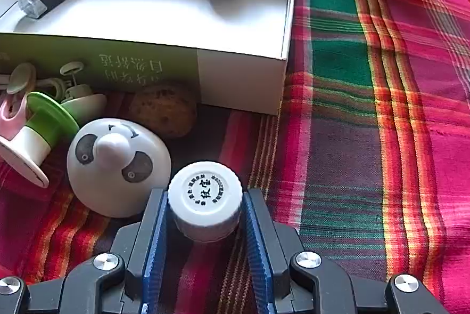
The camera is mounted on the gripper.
Scanning the photo from the right edge inward, does the printed cap seen at <203, 203> show up later than the white panda-faced dome?
no

If this photo were mirrored by mistake, on which side of the printed cap seen at <203, 203> would the white panda-faced dome appear, left or right?
right

